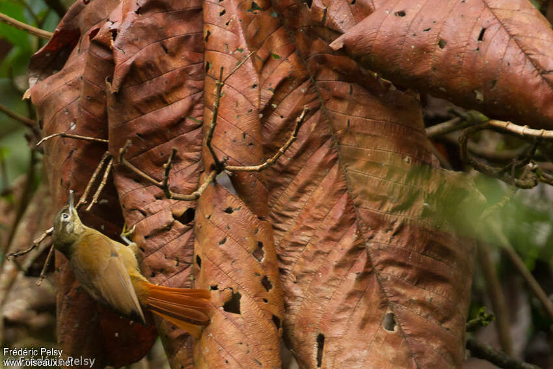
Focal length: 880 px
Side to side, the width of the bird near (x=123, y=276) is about 53 millimetres.
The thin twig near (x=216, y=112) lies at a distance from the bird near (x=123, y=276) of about 251 millimetres.
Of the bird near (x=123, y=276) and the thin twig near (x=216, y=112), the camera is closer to the thin twig.
